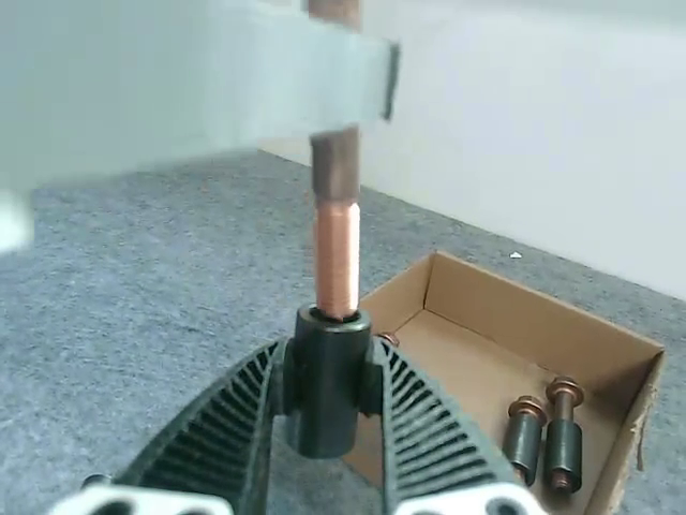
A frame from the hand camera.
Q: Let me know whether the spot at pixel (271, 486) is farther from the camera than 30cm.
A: no
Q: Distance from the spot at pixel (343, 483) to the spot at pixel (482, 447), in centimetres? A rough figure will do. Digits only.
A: 18
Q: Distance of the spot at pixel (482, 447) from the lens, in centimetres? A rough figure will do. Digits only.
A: 9
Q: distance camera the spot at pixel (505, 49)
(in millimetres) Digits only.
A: 434
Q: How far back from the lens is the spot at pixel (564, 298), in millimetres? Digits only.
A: 407
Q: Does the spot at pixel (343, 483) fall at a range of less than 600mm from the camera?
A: yes
